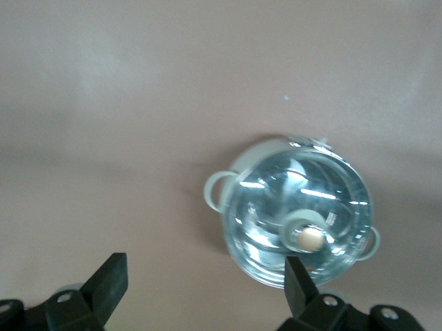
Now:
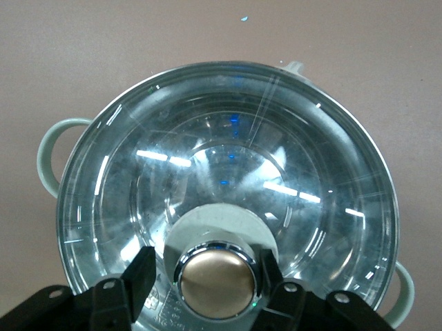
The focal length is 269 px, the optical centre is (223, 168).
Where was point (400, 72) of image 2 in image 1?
[370, 124]
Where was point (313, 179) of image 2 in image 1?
[329, 188]
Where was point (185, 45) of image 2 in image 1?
[252, 113]
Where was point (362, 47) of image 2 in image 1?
[350, 111]
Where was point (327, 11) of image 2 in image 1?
[331, 92]
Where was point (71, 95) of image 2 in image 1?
[183, 144]
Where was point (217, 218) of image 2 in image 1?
[302, 214]
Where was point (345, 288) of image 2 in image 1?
[348, 239]
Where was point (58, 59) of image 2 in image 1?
[175, 124]
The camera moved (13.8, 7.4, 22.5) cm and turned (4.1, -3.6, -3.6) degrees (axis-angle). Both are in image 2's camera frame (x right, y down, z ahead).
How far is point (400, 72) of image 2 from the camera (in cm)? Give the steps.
Same point in image 1: (370, 124)
Lens distortion: small
Corrected for the turn = (370, 124) rotated by (-4.1, 3.6, 3.6) degrees = (393, 152)
Shift in y = 152 - 72 = 80 px
Pixels from centre = 152 - 168 = -16 px
Depth = (focal length * move down - pixels from centre * move ahead) / shift = (269 * 7.4 - (-16) * 22.5) / 80 = (1990.6 - (-360)) / 80 = 2350.6 / 80 = 29.4 cm
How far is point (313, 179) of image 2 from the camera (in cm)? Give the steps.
Same point in image 1: (329, 188)
Lens distortion: small
Corrected for the turn = (329, 188) rotated by (-4.1, 3.6, 3.6) degrees = (348, 216)
Shift in y = 216 - 179 = 37 px
Pixels from centre = 216 - 168 = 48 px
Depth = (focal length * move down - pixels from centre * move ahead) / shift = (269 * 7.4 - 48 * 22.5) / 37 = (1990.6 - 1080) / 37 = 910.6 / 37 = 24.6 cm
